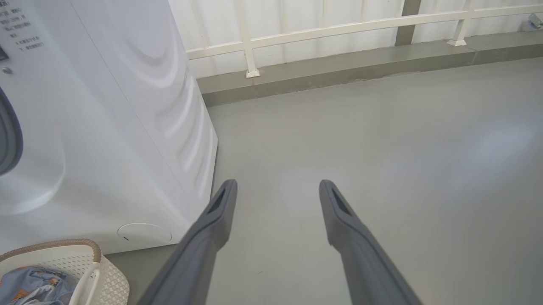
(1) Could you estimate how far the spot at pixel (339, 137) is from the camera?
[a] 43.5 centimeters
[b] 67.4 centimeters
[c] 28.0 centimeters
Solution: b
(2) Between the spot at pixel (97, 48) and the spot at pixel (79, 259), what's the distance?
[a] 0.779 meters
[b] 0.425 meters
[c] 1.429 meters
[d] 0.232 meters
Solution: b
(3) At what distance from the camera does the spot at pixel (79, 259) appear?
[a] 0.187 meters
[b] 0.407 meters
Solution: b
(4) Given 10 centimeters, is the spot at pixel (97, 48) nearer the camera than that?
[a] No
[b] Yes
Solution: a
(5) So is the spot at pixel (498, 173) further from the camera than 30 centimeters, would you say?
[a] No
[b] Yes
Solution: b
